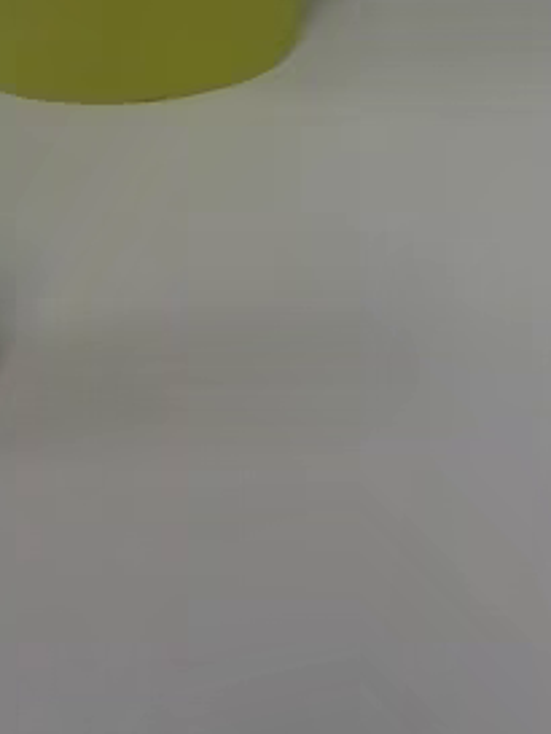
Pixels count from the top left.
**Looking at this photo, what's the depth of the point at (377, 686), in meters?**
Roughly 0.204 meters from the viewpoint.

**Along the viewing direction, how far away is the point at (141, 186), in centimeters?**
I'd say 37.7 centimeters.

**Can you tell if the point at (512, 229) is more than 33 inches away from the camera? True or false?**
False.

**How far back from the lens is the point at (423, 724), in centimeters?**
The camera is 19.7 centimeters from the point at (423, 724).

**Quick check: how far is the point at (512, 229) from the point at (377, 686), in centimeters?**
I'd say 19.3 centimeters.

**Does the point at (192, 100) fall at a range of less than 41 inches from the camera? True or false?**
True.

